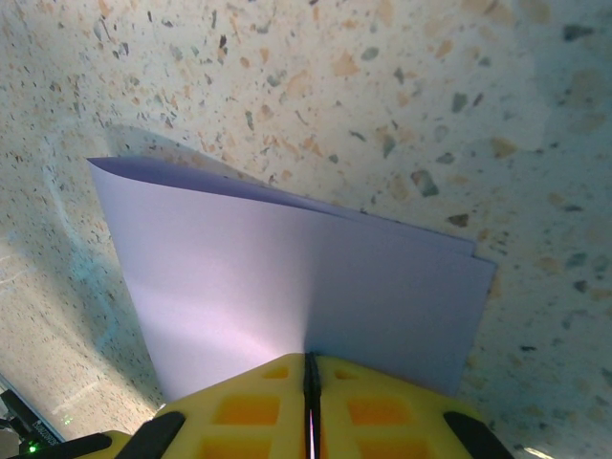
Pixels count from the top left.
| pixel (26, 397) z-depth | 40.5 centimeters. |
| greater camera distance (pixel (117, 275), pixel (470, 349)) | Pixel (117, 275). |
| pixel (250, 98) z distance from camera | 7.1 centimeters. |
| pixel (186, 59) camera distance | 7.6 centimeters. |
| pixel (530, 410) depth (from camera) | 6.4 centimeters. |
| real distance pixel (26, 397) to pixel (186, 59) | 48.4 centimeters. |
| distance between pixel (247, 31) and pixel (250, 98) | 1.1 centimeters. |
